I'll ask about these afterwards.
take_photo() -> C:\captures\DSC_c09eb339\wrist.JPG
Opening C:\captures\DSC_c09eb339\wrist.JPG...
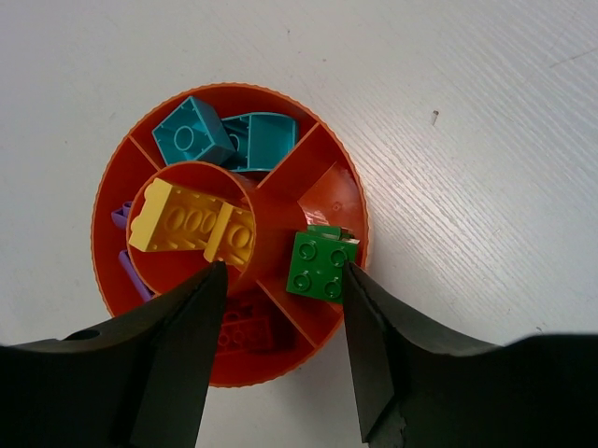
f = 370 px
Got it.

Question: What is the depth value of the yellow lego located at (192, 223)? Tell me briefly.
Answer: Looks like 17.0 cm.

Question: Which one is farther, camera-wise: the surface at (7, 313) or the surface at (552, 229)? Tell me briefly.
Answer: The surface at (7, 313) is the farther one.

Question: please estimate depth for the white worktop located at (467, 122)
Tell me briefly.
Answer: 24.0 cm.

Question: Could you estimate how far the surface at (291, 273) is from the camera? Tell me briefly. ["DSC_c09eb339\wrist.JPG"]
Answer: It's 16.6 cm away.

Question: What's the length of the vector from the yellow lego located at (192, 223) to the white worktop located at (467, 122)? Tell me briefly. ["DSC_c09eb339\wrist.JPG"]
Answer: ~18.9 cm

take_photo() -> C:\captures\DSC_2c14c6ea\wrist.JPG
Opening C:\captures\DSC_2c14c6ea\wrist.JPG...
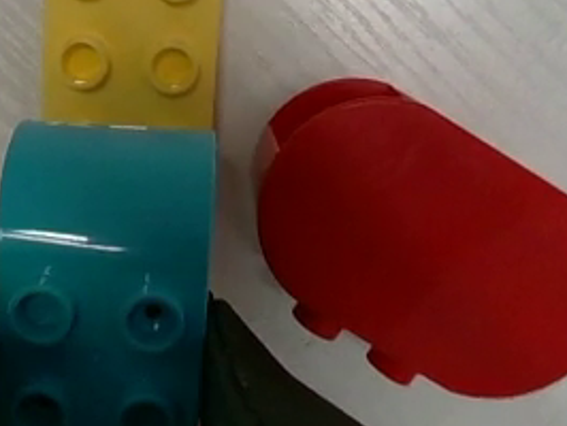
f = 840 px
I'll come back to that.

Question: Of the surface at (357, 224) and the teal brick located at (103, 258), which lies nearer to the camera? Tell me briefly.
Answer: Going with the teal brick located at (103, 258).

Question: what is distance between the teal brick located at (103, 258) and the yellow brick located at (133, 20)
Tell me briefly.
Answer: approx 5.3 cm

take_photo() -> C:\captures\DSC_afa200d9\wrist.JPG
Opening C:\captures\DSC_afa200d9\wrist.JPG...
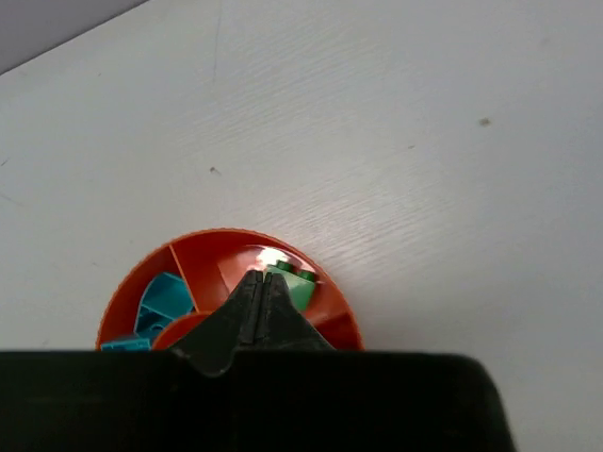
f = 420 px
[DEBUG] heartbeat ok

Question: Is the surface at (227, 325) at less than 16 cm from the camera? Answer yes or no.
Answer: yes

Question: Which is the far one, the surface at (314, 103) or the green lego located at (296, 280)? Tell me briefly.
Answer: The more distant is the surface at (314, 103).

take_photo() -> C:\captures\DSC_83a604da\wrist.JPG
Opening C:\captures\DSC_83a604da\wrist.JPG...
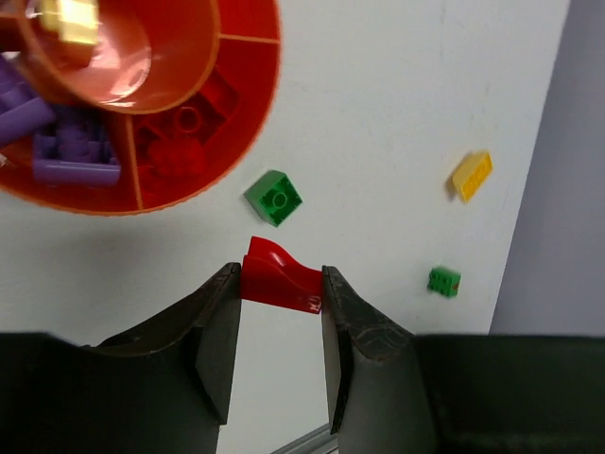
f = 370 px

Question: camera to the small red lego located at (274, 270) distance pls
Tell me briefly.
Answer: I'd say 13.5 cm.

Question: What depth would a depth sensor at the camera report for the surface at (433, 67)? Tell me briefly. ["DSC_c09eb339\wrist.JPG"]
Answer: Maybe 24.7 cm.

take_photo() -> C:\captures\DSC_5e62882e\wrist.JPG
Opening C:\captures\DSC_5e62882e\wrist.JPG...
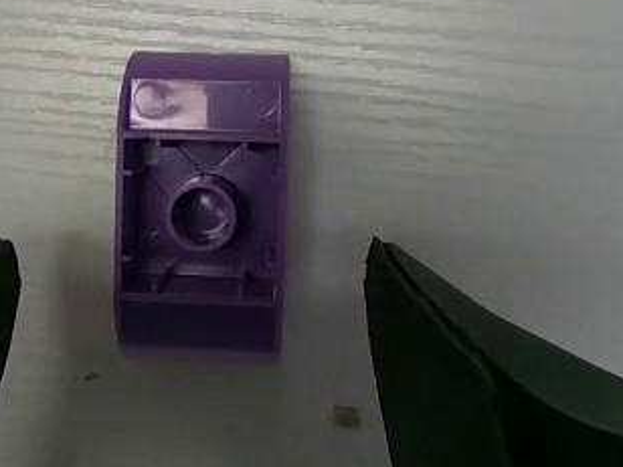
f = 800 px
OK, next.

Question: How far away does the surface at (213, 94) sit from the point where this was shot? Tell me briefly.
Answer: Maybe 14.3 cm.

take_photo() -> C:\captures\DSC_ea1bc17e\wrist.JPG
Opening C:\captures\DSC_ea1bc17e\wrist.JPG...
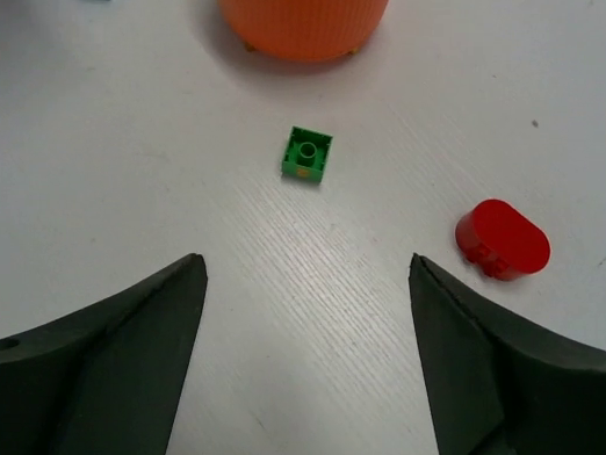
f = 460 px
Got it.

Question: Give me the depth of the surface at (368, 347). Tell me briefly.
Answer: Looks like 32.1 cm.

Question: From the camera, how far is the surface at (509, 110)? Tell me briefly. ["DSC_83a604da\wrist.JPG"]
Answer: The surface at (509, 110) sits about 49.8 cm away.

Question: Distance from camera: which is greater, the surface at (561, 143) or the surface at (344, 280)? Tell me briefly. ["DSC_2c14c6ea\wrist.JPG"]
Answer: The surface at (561, 143) is deeper.

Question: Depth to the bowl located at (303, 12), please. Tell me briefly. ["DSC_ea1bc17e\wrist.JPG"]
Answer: I'd estimate 30.9 cm.

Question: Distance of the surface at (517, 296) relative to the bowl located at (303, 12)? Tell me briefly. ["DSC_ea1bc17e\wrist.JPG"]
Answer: It comes to 26.0 cm.

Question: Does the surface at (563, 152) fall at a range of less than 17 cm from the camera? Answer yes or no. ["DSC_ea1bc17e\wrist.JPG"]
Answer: no

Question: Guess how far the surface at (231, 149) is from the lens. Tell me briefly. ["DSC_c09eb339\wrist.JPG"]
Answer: Close to 19.1 cm.

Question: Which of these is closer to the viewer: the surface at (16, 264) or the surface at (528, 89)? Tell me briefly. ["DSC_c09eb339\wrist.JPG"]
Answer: The closer one is the surface at (528, 89).

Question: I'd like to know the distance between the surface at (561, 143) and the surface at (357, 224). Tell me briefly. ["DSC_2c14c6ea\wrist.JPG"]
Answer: Around 5.5 cm.

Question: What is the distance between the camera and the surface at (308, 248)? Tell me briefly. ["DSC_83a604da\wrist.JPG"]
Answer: 35.6 cm, roughly.

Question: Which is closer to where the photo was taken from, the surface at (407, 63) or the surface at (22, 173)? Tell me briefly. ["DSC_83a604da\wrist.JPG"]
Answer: Looks like the surface at (22, 173).

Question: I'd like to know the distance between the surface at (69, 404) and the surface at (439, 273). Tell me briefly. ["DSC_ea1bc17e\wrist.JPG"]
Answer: Roughly 9.2 cm in a straight line.

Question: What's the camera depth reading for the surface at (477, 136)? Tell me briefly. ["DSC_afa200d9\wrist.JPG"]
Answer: Roughly 30.7 cm from the viewpoint.

